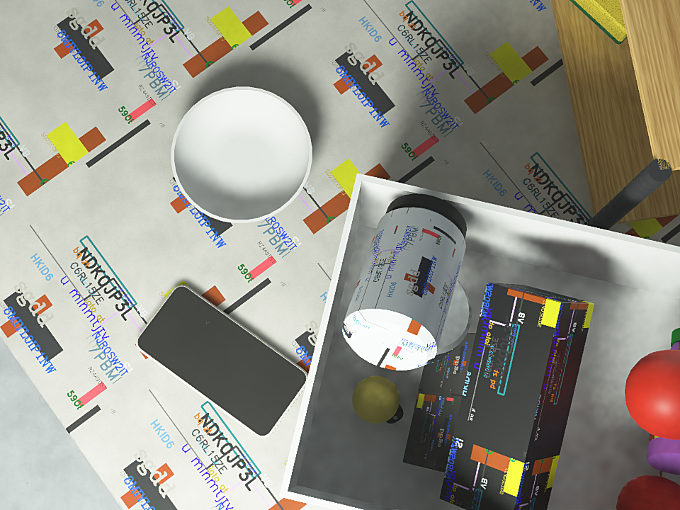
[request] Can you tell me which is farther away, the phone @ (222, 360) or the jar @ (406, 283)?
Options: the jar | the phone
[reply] the phone
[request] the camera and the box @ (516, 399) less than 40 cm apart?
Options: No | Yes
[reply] No
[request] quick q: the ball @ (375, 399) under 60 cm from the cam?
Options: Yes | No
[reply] No
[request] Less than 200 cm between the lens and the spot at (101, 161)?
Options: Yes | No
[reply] Yes
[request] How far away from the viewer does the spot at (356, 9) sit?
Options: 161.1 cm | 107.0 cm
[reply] 107.0 cm
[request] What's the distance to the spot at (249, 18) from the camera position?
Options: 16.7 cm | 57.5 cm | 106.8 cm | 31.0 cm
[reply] 106.8 cm
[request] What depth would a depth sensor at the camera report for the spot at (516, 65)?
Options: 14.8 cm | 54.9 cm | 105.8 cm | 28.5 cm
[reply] 105.8 cm
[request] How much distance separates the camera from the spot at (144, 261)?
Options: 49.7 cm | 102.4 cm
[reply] 102.4 cm
